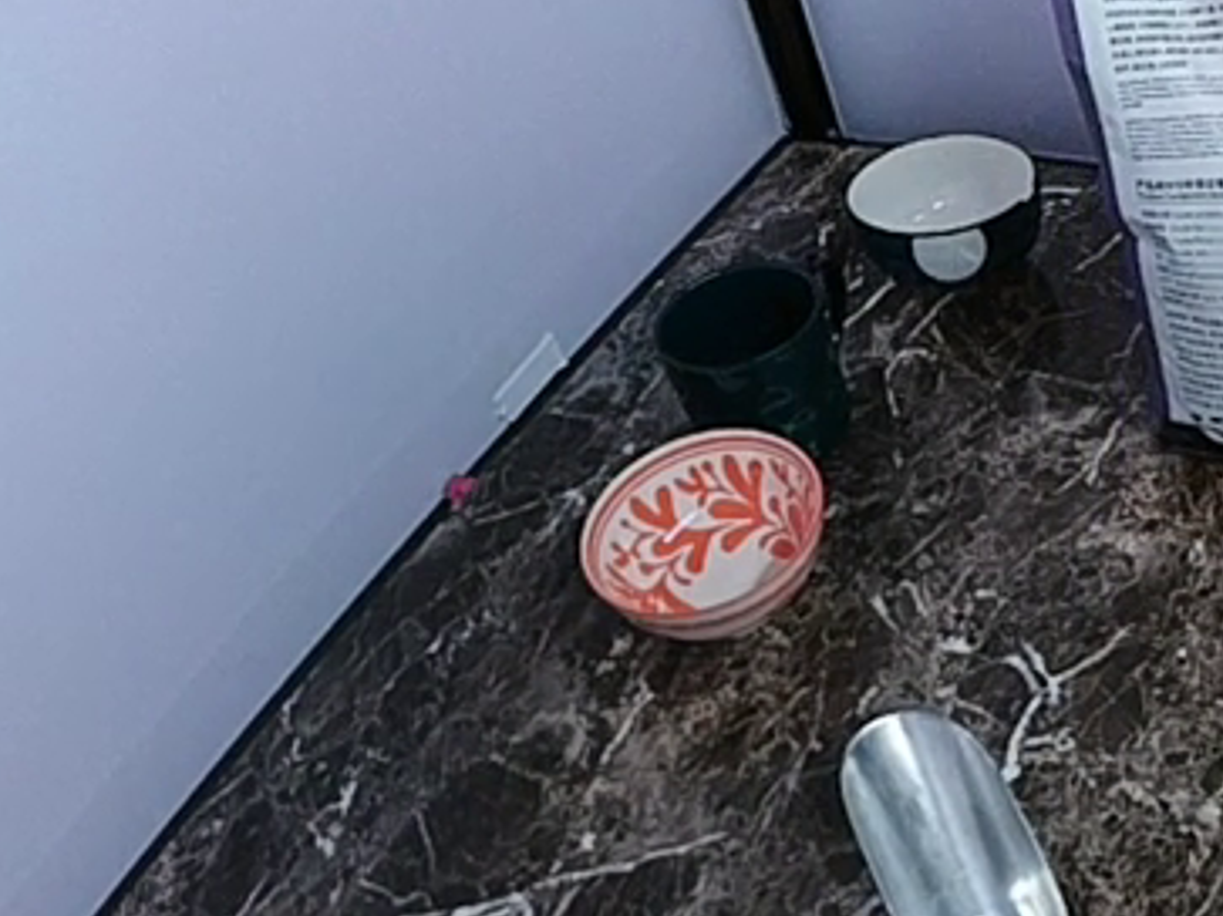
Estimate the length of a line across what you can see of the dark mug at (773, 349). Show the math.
Real span ~ 9.0 cm
Edge pixels: (659, 353), (837, 348)
Span in pixels = sqrt((837 - 659)**2 + (353 - 348)**2) = 178 px
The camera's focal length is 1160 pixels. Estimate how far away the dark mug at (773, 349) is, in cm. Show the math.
Depth = focal length * real span / span in pixels = 1160 * 9.0 / 178 = 58.7 cm
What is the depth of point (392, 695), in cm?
60.8
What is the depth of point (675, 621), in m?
0.491
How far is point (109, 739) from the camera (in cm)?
59.1
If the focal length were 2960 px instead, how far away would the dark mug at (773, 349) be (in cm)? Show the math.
Depth = focal length * real span / span in pixels = 2960 * 9.0 / 178 = 149.7 cm
